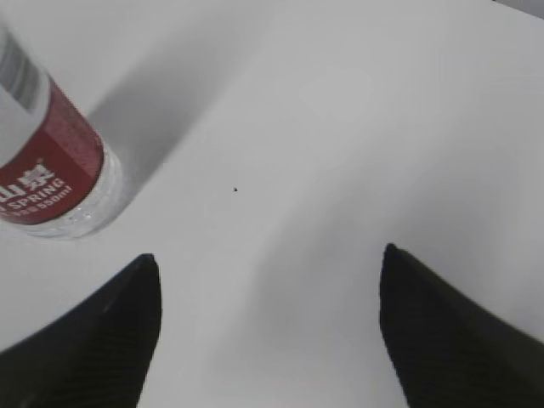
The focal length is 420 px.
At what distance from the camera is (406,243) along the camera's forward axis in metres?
0.230

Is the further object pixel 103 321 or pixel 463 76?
pixel 463 76

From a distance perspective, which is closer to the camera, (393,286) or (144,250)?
(393,286)

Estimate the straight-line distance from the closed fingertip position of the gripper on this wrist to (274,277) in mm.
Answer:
107

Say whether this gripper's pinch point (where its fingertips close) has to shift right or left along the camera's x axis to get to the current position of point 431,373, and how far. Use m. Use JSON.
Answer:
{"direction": "right", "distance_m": 0.034}

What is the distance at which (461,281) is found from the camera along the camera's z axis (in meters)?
0.220

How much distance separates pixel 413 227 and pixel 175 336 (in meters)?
0.141

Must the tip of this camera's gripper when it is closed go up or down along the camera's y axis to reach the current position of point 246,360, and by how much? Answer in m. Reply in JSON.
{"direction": "down", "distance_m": 0.060}

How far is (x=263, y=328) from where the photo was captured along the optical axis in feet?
0.704

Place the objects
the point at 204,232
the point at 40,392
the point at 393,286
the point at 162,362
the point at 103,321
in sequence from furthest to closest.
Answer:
the point at 204,232 → the point at 162,362 → the point at 393,286 → the point at 103,321 → the point at 40,392

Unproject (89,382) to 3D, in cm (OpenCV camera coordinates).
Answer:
(-3.4, 3.6, 7.8)

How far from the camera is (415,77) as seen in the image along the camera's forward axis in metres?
0.279

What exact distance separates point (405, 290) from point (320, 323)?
0.403 feet

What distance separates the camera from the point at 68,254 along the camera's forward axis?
23.7cm

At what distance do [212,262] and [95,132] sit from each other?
9.3 cm

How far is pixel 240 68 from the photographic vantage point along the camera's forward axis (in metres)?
0.290

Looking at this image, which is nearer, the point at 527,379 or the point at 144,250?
the point at 527,379

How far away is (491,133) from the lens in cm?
25.8

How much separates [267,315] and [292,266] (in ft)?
0.096

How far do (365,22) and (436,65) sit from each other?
60mm

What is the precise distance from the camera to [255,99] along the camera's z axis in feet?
0.912

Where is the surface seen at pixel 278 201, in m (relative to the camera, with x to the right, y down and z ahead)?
(0.003, 0.008, 0.245)

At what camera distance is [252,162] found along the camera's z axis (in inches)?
10.13

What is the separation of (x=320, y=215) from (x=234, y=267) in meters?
0.057

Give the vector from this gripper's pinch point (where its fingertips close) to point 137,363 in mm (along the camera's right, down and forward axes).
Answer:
(-32, 17, -19)

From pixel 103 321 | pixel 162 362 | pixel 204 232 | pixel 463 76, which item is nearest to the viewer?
pixel 103 321

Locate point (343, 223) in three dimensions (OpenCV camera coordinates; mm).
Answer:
(40, 20, 237)
